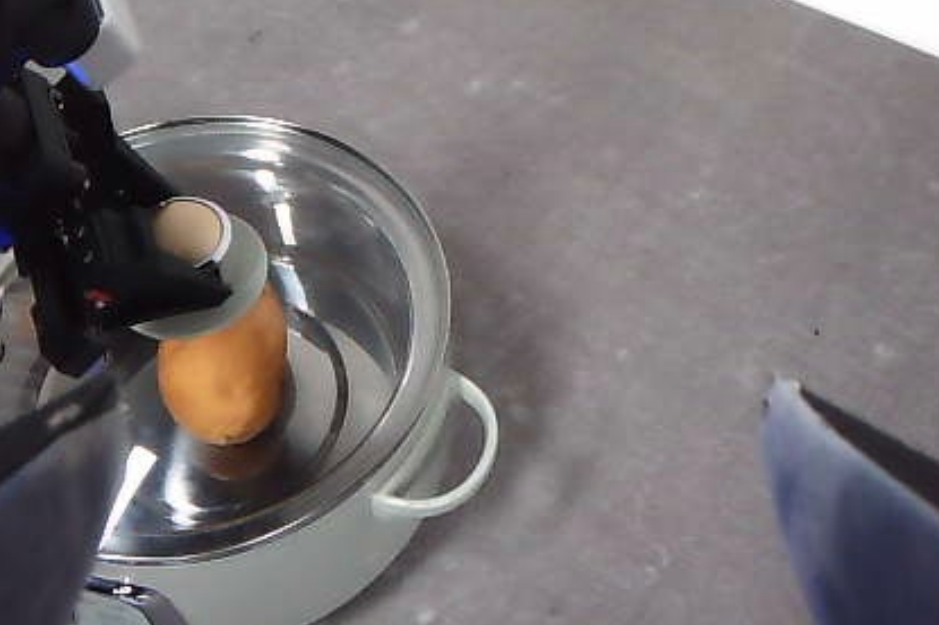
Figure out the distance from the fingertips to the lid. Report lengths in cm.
41.5 cm
